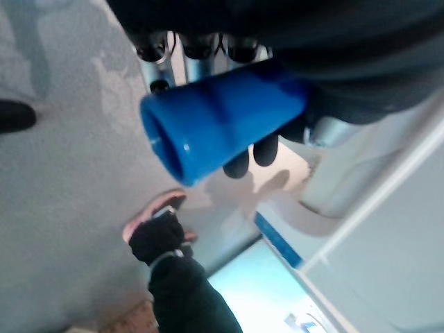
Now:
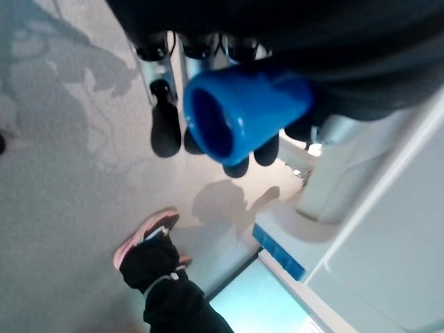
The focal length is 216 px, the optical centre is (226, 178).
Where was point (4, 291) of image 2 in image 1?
[22, 257]
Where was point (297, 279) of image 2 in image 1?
[294, 266]
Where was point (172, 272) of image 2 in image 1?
[176, 249]
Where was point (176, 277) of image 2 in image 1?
[180, 254]
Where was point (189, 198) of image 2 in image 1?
hidden
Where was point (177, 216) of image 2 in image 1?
[184, 196]
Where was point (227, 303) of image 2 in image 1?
[230, 279]
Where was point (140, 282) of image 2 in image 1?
[146, 256]
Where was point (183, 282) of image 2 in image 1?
[187, 259]
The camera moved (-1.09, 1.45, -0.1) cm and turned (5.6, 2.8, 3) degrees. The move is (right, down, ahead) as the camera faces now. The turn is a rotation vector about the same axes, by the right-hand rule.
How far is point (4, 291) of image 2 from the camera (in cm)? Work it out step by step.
Match in image 1: (22, 257)
Lens distortion: small
With the camera's turn undone = (22, 257) rotated by (-5.6, -2.8, -3) degrees = (-4, 299)
Disparity in x = -4 − 4 = -8 px, too small to triangulate
Depth ≈ 54.2 cm
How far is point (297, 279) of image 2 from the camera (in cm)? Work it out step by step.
Match in image 1: (294, 266)
Lens distortion: small
With the camera's turn undone = (294, 266) rotated by (-5.6, -2.8, -3) degrees = (291, 287)
Disparity in y = 287 − 279 = 8 px, too small to triangulate
Depth ≈ 36.5 cm
